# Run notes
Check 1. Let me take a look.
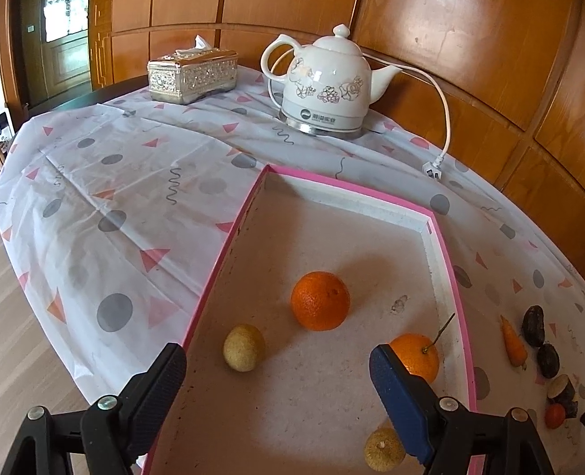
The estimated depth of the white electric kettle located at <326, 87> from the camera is 37.7 cm.
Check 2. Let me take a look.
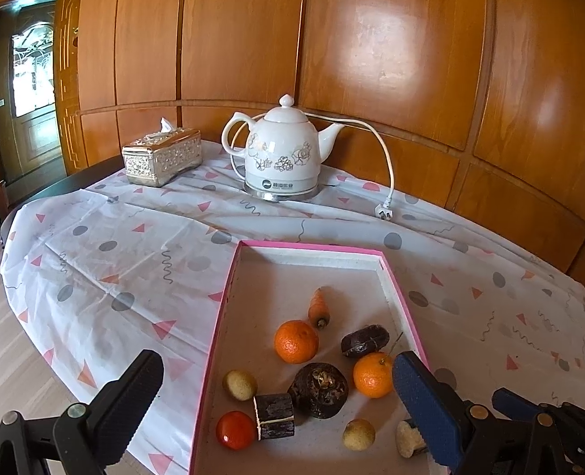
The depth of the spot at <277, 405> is 16.3 cm.
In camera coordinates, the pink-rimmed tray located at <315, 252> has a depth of 34.7 cm.
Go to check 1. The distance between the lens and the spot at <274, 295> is 19.8 cm.
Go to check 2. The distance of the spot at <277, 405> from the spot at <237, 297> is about 14.8 cm.
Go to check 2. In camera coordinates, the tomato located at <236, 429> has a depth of 15.2 cm.
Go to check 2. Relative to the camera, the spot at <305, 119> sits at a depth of 48.8 cm.
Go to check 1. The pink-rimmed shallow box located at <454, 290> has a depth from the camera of 20.1 cm.
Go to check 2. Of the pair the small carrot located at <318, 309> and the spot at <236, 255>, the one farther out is the spot at <236, 255>.
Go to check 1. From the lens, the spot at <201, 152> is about 32.9 cm away.
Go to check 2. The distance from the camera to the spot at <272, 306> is 28.9 cm.
